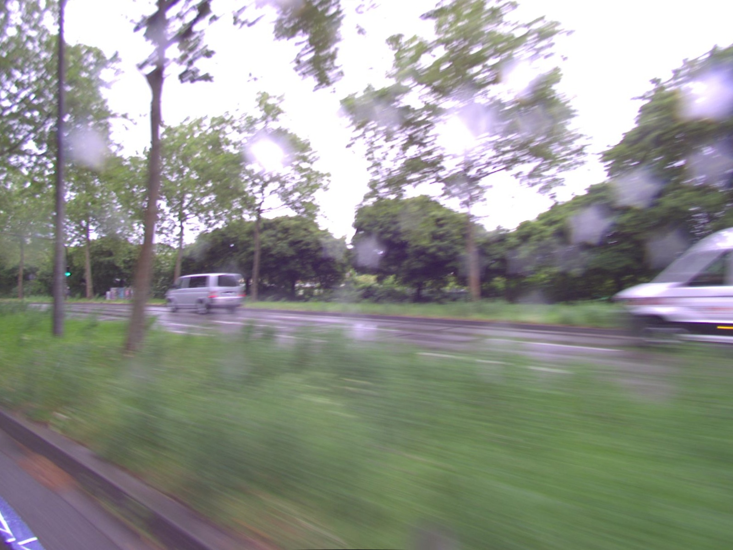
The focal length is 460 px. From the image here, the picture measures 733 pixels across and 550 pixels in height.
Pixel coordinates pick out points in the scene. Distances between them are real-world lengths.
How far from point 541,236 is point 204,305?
1711cm

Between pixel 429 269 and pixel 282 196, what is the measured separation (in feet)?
30.7

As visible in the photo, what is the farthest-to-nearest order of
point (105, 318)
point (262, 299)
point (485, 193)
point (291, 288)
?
1. point (291, 288)
2. point (262, 299)
3. point (485, 193)
4. point (105, 318)

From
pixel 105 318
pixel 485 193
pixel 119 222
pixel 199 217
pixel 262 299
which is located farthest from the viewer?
pixel 119 222

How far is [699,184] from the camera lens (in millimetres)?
19486

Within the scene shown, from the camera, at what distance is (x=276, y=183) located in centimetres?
2437

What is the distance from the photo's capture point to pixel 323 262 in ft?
127

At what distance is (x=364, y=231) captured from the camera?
2878cm

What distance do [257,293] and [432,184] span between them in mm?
9586

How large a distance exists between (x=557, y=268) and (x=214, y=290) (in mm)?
16458

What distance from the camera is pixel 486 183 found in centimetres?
1896

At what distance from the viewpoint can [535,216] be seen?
25858 mm

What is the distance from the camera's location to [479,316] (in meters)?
15.7

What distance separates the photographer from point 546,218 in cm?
2439

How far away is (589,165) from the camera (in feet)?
64.0

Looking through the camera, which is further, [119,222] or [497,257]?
[119,222]

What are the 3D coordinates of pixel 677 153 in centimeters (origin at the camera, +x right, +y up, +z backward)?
(1361, 517, -2043)

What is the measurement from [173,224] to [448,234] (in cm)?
2243

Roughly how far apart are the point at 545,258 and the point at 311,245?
53.1ft

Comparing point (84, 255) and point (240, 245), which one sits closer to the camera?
point (240, 245)

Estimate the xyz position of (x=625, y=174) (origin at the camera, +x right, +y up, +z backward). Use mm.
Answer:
(14345, 5411, -25791)

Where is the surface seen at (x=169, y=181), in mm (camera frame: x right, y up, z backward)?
(-12949, 5949, -29605)

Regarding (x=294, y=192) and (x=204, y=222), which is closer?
(x=294, y=192)
